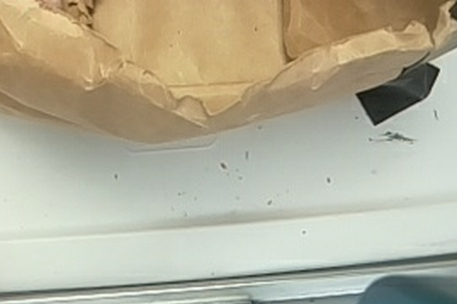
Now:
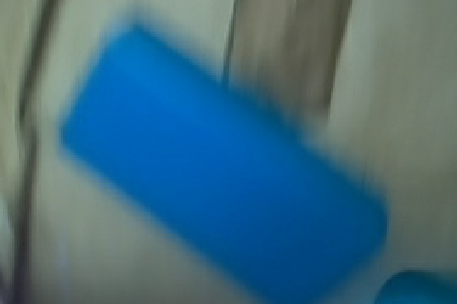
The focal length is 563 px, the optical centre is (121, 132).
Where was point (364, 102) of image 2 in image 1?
out of view
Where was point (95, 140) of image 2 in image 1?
out of view
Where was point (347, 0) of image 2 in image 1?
out of view
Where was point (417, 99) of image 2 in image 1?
out of view
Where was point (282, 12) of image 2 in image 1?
out of view
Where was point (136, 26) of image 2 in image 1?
out of view
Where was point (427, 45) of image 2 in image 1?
out of view
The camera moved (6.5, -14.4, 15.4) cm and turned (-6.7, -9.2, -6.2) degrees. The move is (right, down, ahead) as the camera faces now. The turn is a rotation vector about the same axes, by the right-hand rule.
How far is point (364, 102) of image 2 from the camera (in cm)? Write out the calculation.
Same point in image 1: out of view, so can't triangulate
Depth ~ 11.7 cm
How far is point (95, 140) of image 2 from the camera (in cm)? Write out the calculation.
Same point in image 1: out of view, so can't triangulate
Depth ~ 10.9 cm
